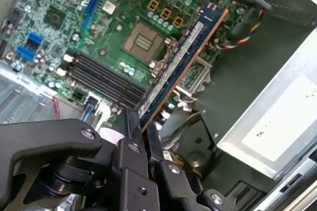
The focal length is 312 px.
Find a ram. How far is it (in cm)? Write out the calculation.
Location: (181, 55)
Edges: (139, 116), (218, 5)
Apparent size = √((218 − 139)² + (116 − 5)²) = 136 px
Real size ≈ 5.9 cm
Distance from the camera = focal length × real size ÷ apparent size = 312 × 5.9 ÷ 136 = 13.5 cm
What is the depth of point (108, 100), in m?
0.432
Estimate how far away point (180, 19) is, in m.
0.378
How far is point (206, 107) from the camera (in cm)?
36.6
